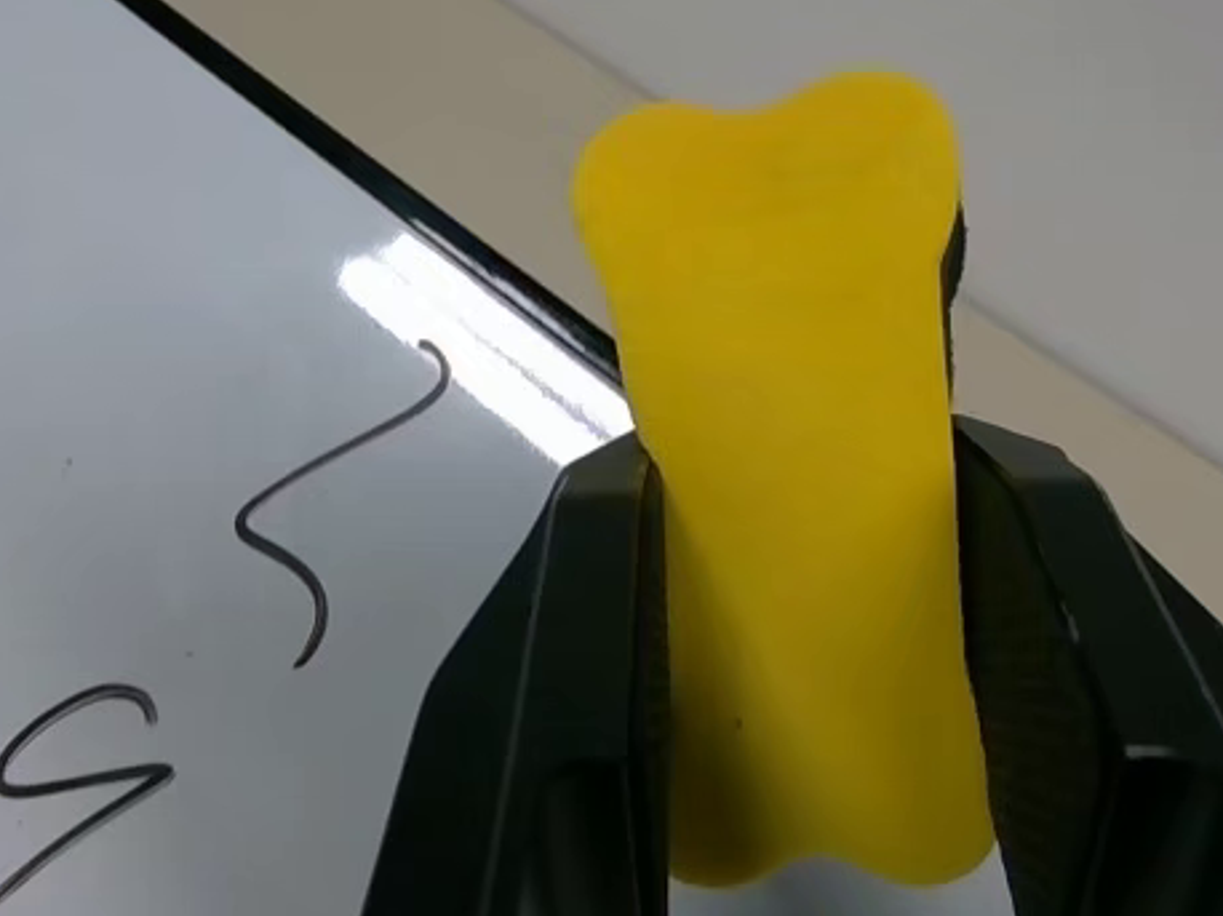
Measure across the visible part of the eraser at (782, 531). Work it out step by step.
Physical size ≈ 6.6 cm
Opposite edges: (763, 109), (798, 856)
Size in the image = √((798 − 763)² + (856 − 109)²) = 748 px
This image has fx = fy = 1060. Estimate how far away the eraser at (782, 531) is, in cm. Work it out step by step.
Depth = focal length × physical size ÷ size in the image = 1060 × 6.6 ÷ 748 = 9.4 cm
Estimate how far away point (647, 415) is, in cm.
9.0
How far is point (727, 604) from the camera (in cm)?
8.9
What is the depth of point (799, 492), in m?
0.088
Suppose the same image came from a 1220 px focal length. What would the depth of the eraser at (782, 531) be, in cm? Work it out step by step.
Depth = focal length × physical size ÷ size in the image = 1220 × 6.6 ÷ 748 = 10.8 cm
